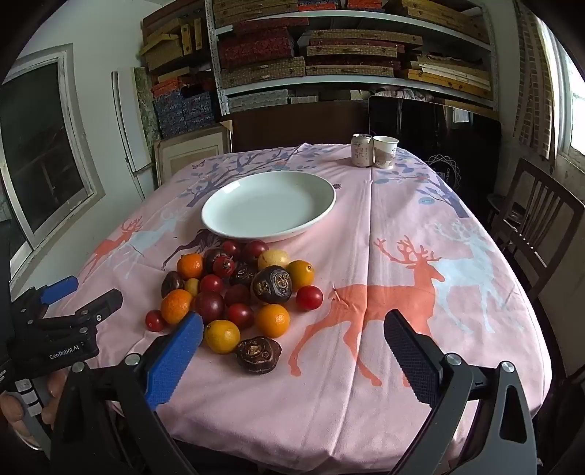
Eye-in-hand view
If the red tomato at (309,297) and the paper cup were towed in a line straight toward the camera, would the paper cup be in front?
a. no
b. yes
a
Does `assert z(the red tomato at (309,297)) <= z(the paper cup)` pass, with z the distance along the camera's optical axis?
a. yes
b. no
a
